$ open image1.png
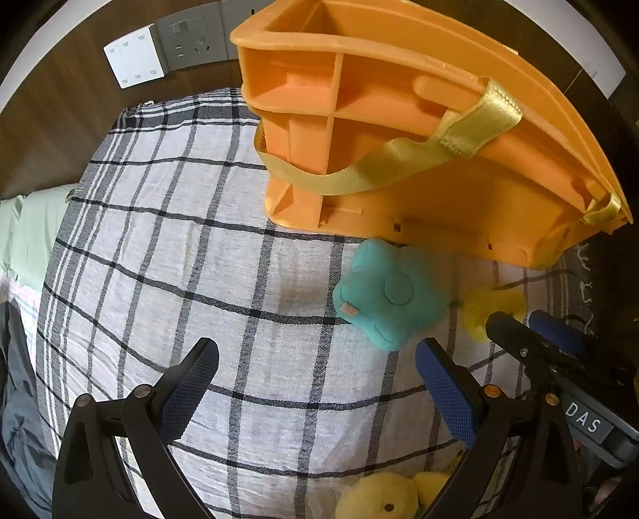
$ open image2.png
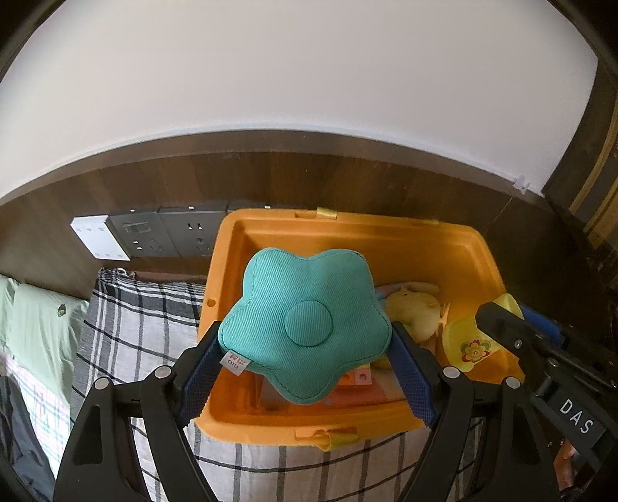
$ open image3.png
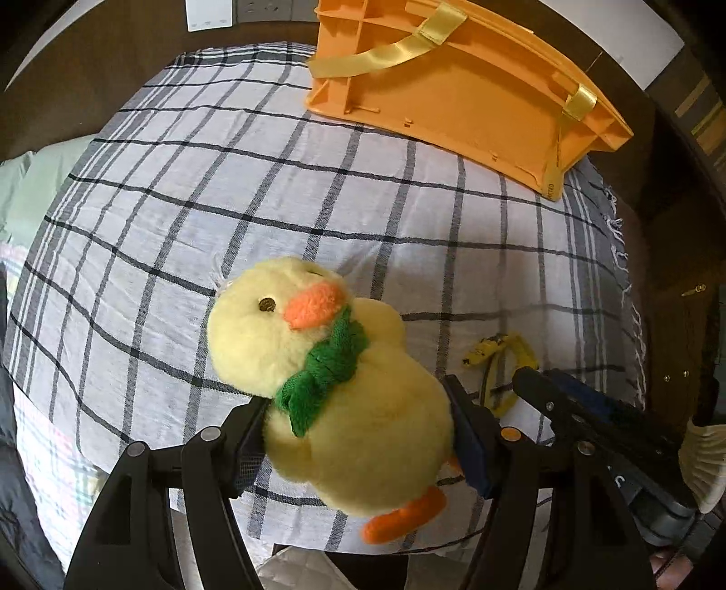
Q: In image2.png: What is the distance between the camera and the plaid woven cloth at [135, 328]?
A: Approximately 254 millimetres.
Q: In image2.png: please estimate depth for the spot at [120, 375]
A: Approximately 220 millimetres.
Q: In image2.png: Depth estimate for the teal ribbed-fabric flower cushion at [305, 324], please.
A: Approximately 92 millimetres.
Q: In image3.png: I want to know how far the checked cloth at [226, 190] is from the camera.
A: Approximately 183 millimetres.
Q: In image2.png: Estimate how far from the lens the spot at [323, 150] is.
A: Approximately 190 millimetres.
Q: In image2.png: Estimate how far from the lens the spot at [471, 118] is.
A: Approximately 199 millimetres.
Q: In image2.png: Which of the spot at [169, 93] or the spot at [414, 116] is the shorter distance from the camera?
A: The spot at [169, 93].
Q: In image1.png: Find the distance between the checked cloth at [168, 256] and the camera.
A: Approximately 177 millimetres.
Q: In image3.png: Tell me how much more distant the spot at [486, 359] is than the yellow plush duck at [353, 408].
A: Approximately 100 millimetres.
